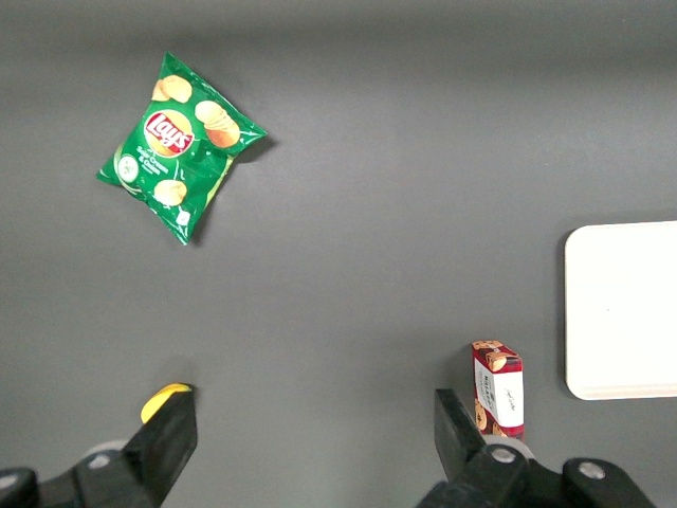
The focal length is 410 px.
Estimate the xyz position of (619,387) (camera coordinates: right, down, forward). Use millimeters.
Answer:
(431, 199, 632)

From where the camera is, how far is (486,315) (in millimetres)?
632

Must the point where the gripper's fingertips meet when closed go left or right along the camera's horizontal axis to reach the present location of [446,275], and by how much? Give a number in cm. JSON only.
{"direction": "right", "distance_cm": 17.2}

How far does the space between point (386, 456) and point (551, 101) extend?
595 millimetres

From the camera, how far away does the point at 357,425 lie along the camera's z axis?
2.109 feet

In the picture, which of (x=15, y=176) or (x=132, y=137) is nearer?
(x=132, y=137)

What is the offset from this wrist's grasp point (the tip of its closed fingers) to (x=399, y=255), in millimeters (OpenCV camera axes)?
(99, -58, 456)

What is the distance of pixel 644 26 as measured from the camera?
0.59 m

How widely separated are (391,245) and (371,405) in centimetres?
25.3

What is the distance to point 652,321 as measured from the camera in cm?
62.5

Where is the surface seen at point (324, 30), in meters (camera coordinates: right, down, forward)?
(-0.025, -0.333, 0.592)

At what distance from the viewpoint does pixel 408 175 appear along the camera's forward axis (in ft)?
2.00

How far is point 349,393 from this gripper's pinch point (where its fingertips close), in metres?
0.50

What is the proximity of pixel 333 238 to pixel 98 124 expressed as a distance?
37.8 centimetres

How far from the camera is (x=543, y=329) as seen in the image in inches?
24.85

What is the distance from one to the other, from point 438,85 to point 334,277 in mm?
322

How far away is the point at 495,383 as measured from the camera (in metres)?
0.54

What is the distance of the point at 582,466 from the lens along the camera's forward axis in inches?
3.80

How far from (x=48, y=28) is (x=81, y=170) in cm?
20.0

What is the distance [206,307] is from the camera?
62.4cm

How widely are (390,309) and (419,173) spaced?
0.21 meters

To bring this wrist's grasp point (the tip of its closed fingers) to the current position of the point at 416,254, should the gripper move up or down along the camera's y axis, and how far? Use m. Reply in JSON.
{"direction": "up", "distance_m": 0.060}

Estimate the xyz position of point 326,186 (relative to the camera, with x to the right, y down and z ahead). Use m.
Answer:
(-0.023, -0.108, 0.611)

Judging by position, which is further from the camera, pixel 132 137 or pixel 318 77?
pixel 318 77
